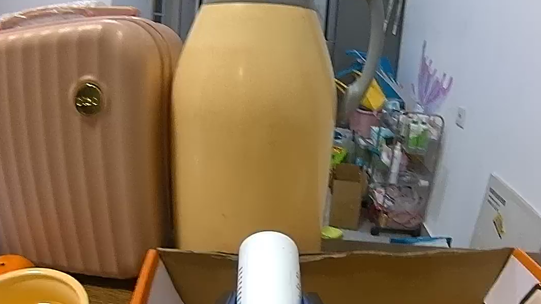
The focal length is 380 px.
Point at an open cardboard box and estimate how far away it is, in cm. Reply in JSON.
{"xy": [339, 275], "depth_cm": 30.5}
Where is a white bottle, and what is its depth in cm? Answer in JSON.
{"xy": [268, 296], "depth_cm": 14.3}
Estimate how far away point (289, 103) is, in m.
0.274
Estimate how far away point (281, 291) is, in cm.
14.5
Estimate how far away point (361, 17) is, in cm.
251.5
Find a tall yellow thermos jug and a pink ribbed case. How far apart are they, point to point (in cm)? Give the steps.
Tall yellow thermos jug: pixel (255, 96), depth ≈ 26.7 cm
Pink ribbed case: pixel (37, 132), depth ≈ 26.9 cm
Gap across the image ≈ 18.1 cm
Depth gap = 26.9 - 26.7 = 0.2 cm
Total distance = √(gap across the image² + depth gap²) = √(18.1² + 0.2²) = 18.1 cm
